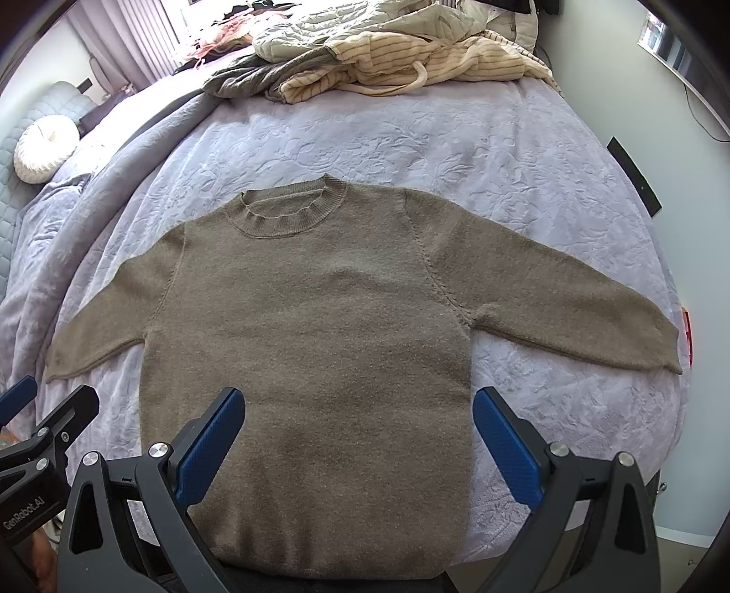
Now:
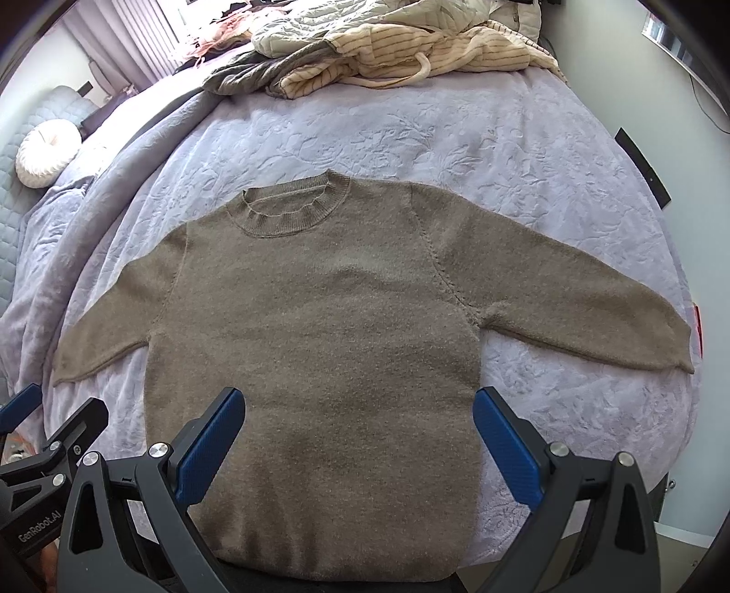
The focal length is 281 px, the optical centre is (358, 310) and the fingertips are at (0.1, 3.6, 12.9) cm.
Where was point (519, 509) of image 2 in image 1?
[510, 504]
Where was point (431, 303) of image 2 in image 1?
[424, 303]
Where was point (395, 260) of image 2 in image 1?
[389, 263]
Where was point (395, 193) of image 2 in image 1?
[389, 199]
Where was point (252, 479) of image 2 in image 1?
[248, 474]
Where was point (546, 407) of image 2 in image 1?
[535, 404]
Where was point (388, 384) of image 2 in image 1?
[381, 381]
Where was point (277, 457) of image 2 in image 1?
[272, 452]
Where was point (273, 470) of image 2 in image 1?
[268, 465]
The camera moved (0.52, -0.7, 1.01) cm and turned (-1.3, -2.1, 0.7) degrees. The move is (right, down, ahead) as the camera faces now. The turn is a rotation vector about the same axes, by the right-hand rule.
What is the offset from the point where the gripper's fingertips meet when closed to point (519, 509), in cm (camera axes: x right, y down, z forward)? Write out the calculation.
In image 1: (510, 504)
Lens distortion: too large to triangulate
Depth by eye ≈ 18.9 cm
Right of the camera ≈ 15.8 cm
Down from the camera ≈ 19.4 cm
Offset = (right, down, depth) - fingertips = (15.8, 19.4, 18.9) - (0.1, 3.6, 12.9) = (15.7, 15.8, 6.0) cm
Between the fingers? no
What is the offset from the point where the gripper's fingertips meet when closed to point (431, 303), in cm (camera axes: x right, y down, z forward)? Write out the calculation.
In image 1: (424, 303)
Lens distortion: small
With the camera's turn undone = (424, 303) rotated by (1.3, 2.1, -0.7) degrees = (435, 296)
Shift in y = 296 - 303 = -7 px, too small to triangulate
Depth by eye ≈ 27.7 cm
Right of the camera ≈ 7.4 cm
Down from the camera ≈ -0.8 cm
Offset = (right, down, depth) - fingertips = (7.4, -0.8, 27.7) - (0.1, 3.6, 12.9) = (7.3, -4.4, 14.8) cm
Between the fingers? no
